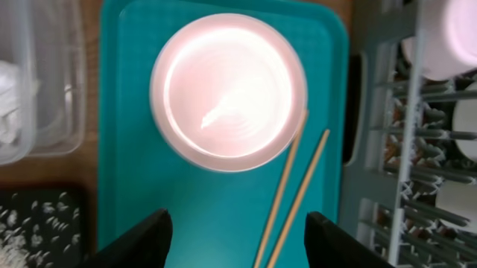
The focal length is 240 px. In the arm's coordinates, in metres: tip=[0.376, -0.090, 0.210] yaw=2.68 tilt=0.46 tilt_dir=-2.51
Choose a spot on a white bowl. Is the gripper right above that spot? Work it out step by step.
White bowl: at (229, 81)
Where the gripper would land: (200, 154)
Offset right in the picture ≈ 0.036 m
Offset up in the picture ≈ 0.090 m
Picture right, in the arm's axes = (cos(yaw), sin(yaw)) = (cos(2.68), sin(2.68)) = (-0.895, 0.445)
Picture up, in the arm's axes = (-sin(yaw), cos(yaw)) = (-0.445, -0.895)
Move = offset right × picture right + offset up × picture up = 0.036 × (-0.895, 0.445) + 0.090 × (-0.445, -0.895) = (-0.072, -0.065) m
Target = tip + move = (0.376, -0.090) + (-0.072, -0.065) = (0.304, -0.155) m
Length of the move = √((-0.072)² + (-0.065)²) = 0.097 m
Lined up (within 0.02 m)? 0.097 ≥ 0.02, so no
